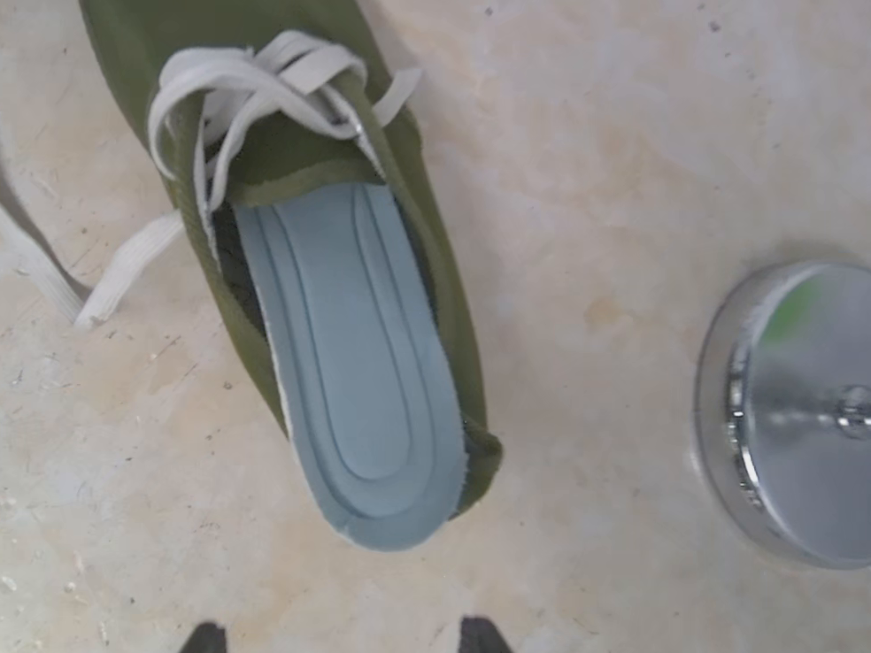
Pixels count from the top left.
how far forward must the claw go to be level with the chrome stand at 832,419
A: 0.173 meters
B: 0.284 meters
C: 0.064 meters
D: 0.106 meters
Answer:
A
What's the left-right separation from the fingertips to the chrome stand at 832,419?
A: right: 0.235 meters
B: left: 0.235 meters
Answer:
A
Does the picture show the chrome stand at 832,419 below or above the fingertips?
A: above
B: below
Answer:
A
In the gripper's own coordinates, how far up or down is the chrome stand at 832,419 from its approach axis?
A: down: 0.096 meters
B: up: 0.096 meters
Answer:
A
